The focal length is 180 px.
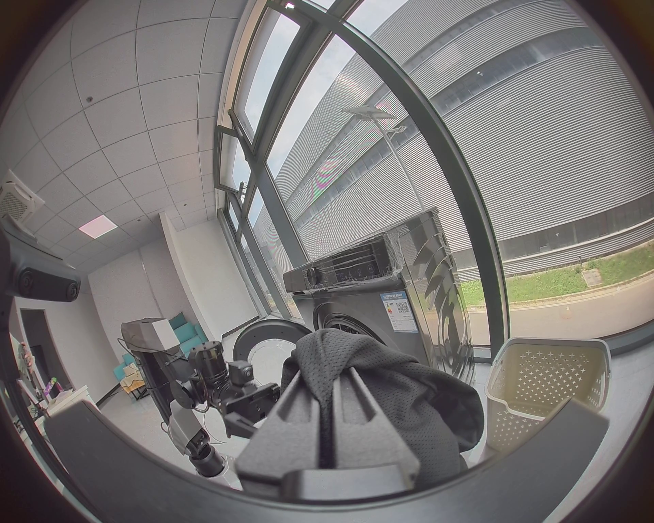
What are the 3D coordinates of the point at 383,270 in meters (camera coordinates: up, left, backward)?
(-0.018, -0.112, -0.350)

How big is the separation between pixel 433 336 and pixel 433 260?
190mm

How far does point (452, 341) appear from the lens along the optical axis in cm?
43.0

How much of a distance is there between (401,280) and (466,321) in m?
0.421

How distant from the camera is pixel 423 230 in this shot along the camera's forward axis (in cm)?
41.9

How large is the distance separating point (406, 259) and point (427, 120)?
1.625ft

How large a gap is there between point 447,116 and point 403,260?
640mm

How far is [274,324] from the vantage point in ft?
2.364

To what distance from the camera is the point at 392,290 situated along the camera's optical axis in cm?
36.4

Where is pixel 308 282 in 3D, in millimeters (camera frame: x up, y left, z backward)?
(-69, 63, -590)

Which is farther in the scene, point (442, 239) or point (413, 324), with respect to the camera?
point (442, 239)

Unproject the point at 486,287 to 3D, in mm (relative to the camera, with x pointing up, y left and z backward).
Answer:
(-86, -523, -457)

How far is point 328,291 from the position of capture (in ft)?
1.750

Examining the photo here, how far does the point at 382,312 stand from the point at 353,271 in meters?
0.121

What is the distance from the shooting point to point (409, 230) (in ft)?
1.246

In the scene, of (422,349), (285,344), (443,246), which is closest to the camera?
(422,349)

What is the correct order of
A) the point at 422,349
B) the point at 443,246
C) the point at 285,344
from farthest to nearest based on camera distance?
the point at 285,344 > the point at 443,246 > the point at 422,349

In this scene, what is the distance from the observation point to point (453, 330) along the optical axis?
0.437 metres

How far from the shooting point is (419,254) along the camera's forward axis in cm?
38.7

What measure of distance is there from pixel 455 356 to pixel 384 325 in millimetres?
292

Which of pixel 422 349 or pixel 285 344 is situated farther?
pixel 285 344

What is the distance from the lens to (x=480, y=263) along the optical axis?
45.9cm
